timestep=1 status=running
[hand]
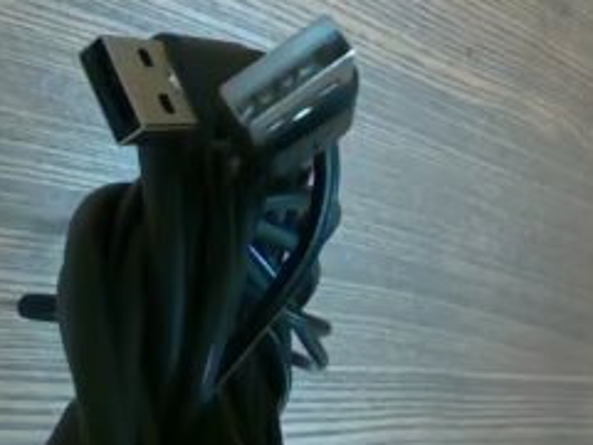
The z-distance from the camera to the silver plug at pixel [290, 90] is 11.4 centimetres.
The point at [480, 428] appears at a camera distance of 43.4 centimetres.
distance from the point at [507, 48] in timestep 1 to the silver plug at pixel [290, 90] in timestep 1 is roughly 25.7 centimetres
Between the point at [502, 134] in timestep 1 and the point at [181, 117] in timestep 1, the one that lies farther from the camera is the point at [502, 134] in timestep 1.
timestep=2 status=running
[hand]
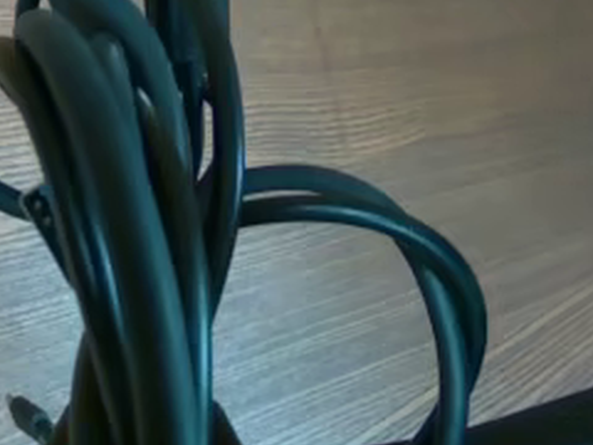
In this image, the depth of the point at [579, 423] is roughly 12.9 centimetres.
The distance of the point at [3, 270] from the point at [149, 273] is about 20.4 centimetres.
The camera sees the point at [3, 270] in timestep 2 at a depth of 25.6 centimetres.
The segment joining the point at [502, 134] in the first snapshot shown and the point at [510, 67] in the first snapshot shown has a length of 2.9 centimetres.
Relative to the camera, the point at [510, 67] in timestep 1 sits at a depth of 35.5 centimetres.
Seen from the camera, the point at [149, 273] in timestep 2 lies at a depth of 7.0 centimetres.
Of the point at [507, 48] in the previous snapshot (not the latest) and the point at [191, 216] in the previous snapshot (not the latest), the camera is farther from the point at [507, 48] in the previous snapshot (not the latest).
